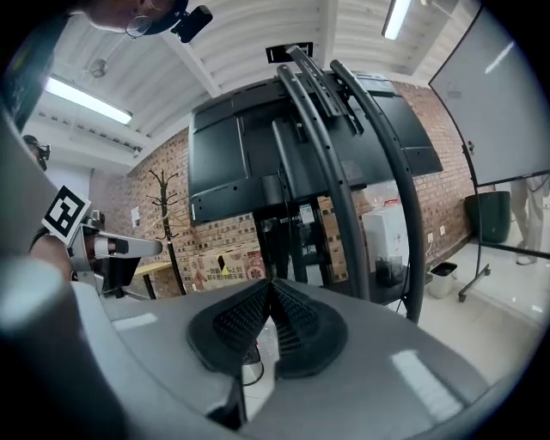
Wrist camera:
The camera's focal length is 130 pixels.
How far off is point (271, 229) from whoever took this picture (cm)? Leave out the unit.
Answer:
67.9
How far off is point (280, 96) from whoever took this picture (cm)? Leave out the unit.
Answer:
34.1
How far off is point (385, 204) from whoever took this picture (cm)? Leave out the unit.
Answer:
69.2
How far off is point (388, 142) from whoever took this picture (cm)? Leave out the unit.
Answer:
25.6
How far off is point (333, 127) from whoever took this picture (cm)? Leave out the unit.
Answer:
36.2
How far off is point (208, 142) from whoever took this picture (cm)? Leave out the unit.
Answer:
45.9
